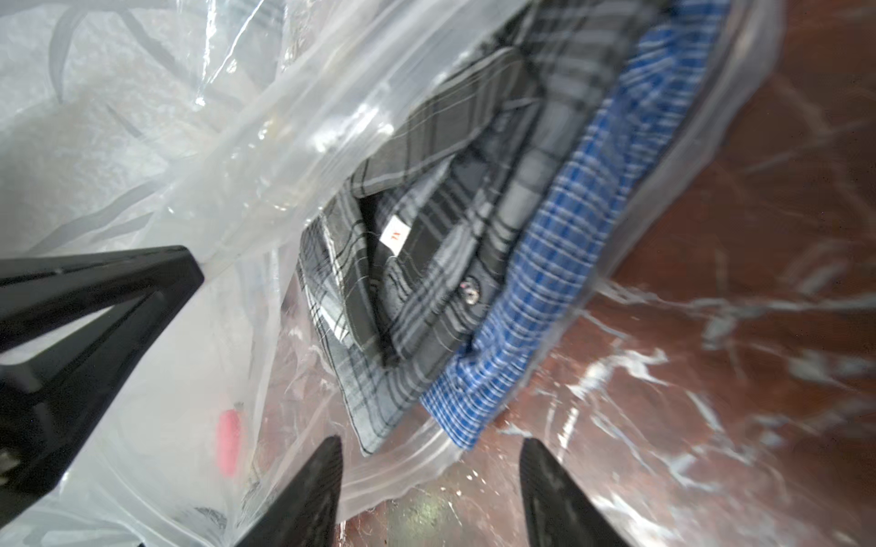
Along the camera's axes (x right, y down, z forward), how many millimeters is the small white label from the gripper's fingertips in x, in y, and in z? Make each value positive if it lies on that axis's positive side of the fingertips.
-20, -75, 89
